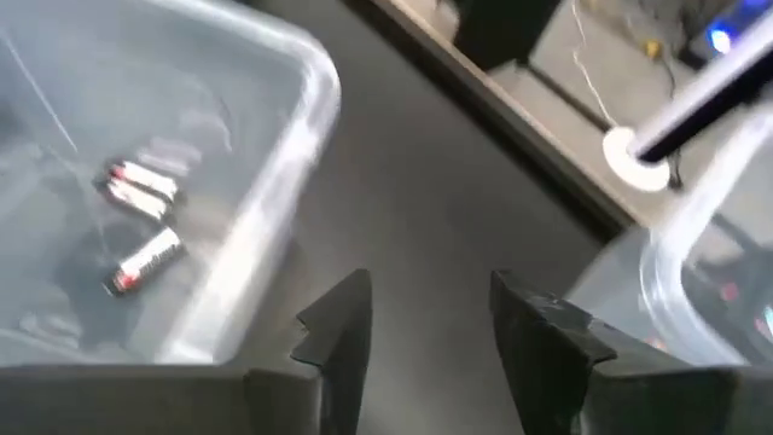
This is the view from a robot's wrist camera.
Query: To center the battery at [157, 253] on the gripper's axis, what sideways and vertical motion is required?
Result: Left: 16.7 centimeters; down: 5.7 centimeters.
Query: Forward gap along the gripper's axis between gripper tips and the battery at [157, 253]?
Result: 14.0 centimeters.
